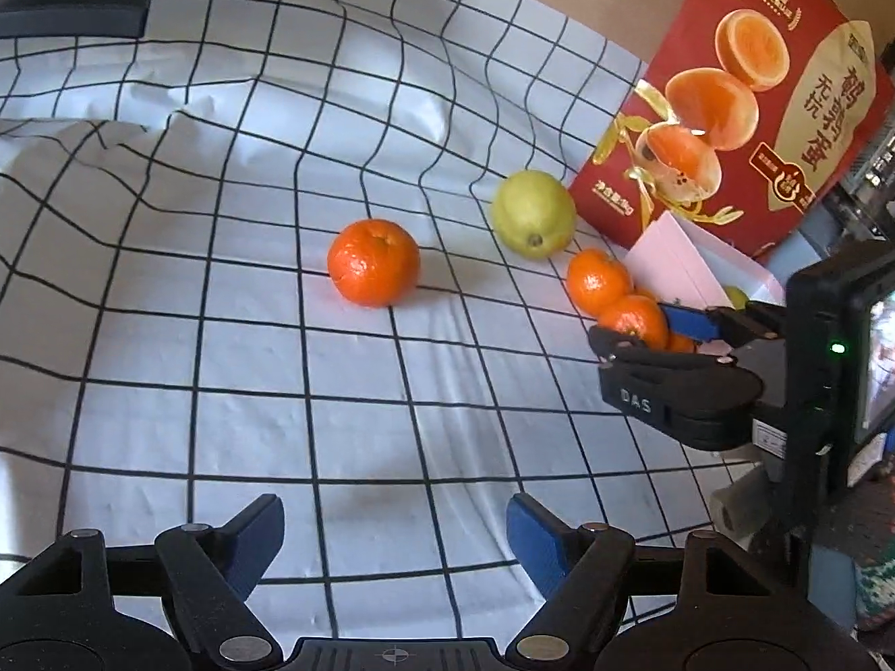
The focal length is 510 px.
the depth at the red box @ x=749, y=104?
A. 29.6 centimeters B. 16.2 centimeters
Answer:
A. 29.6 centimeters
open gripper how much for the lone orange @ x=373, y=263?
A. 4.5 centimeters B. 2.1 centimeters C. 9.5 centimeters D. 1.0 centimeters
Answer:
A. 4.5 centimeters
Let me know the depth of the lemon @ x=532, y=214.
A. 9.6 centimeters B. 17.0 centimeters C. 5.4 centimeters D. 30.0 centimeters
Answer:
D. 30.0 centimeters
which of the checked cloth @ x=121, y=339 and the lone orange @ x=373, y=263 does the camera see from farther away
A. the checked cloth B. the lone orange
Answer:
B. the lone orange
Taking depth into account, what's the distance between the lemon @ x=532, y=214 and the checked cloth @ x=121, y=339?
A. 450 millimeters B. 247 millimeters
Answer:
B. 247 millimeters
